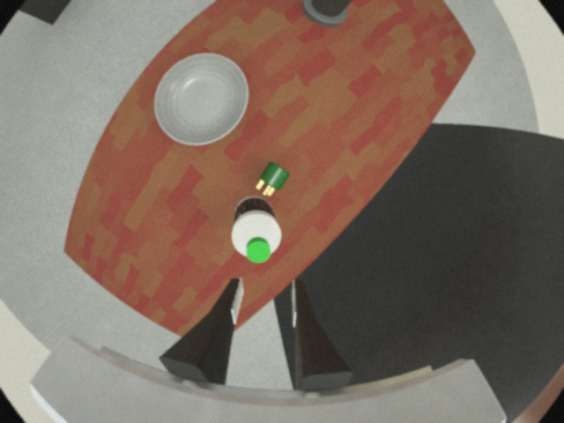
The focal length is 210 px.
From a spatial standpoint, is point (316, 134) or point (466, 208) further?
point (466, 208)

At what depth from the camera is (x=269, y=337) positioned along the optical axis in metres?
1.449

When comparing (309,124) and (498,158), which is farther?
(498,158)

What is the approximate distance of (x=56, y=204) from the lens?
0.816 metres

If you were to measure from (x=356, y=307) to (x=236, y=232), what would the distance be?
1.875 feet

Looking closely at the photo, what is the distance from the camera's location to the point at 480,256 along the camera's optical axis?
375 mm

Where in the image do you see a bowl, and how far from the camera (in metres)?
(201, 99), 0.290 metres

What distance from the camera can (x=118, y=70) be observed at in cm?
68.3

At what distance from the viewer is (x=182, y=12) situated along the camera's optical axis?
2.114ft

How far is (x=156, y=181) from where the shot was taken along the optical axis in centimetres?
32.4

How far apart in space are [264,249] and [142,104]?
32.9 cm

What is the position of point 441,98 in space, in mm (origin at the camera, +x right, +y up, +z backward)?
(405, 287, -356)

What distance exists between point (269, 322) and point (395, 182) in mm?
1263

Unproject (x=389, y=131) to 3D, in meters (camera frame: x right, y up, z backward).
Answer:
(0.224, 0.165, -0.366)

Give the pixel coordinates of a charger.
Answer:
(273, 178)

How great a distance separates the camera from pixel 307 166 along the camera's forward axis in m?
0.363

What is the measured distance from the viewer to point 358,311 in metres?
0.616

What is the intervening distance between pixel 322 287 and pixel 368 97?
74.1 cm

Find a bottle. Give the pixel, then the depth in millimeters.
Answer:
[256, 229], 261 millimeters

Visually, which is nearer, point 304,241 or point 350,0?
point 350,0
